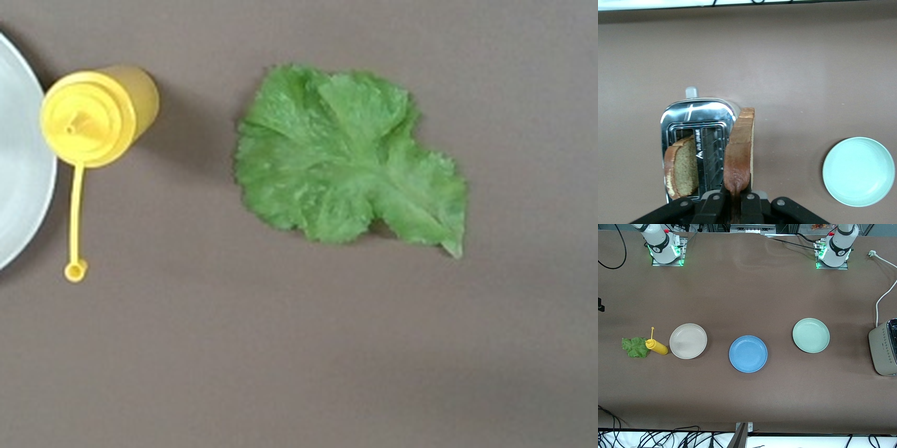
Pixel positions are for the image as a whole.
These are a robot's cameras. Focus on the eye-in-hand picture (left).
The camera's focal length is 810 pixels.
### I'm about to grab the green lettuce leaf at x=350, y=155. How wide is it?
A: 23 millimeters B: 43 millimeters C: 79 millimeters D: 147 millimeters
D: 147 millimeters

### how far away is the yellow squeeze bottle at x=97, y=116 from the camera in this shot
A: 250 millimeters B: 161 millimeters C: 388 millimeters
C: 388 millimeters

